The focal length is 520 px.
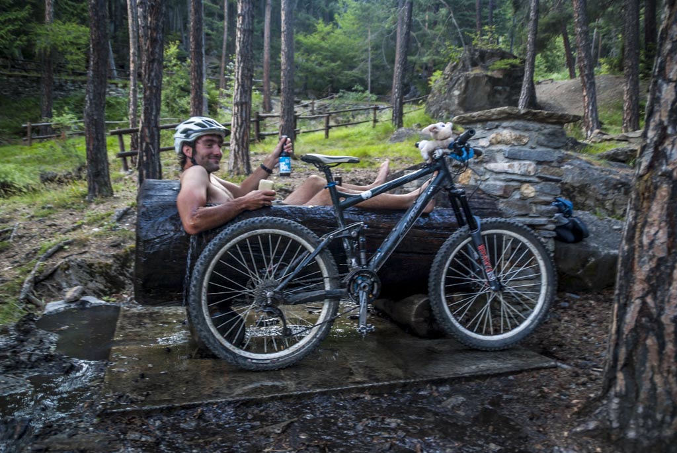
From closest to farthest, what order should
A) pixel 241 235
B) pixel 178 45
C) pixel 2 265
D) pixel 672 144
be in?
1. pixel 672 144
2. pixel 241 235
3. pixel 2 265
4. pixel 178 45

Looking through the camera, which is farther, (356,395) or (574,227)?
(574,227)

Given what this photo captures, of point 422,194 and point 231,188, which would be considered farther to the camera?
point 231,188

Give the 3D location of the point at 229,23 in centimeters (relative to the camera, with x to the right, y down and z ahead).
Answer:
(-783, -1452, 3700)

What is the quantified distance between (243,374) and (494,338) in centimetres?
181

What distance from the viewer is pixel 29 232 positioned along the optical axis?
7.44 meters

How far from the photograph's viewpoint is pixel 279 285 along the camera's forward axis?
3367mm

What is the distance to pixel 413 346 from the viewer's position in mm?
3916

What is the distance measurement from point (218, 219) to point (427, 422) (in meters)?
1.83

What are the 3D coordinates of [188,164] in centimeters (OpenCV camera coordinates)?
(-114, -47, 393)

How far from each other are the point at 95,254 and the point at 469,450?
503 cm

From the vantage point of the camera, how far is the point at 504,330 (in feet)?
14.6

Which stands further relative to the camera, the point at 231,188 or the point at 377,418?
the point at 231,188

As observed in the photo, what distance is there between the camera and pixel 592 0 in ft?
51.2

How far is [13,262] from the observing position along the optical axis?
629cm

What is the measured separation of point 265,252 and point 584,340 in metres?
2.68

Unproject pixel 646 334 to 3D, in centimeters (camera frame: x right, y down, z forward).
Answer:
(138, 49, 232)

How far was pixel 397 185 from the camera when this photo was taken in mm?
3672

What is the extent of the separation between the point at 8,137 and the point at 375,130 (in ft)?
48.4

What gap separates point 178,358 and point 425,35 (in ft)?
100

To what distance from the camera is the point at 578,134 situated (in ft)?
45.8

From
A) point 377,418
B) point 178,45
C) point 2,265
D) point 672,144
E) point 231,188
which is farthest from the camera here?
point 178,45

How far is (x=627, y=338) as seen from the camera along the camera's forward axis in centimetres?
239
